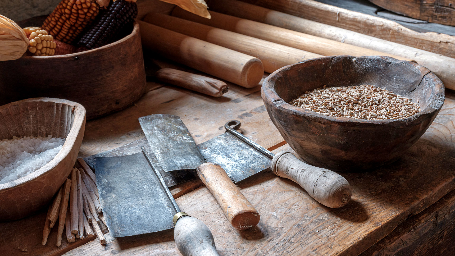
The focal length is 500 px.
[INFO] the corn cob near (40,42)_width: 4.4 centimetres.
[INFO] object length the wooden bowl near (347,130): 23.1 centimetres.
[INFO] farther from viewpoint the corn cob near (40,42) vs the wooden bowl near (347,130): The corn cob.
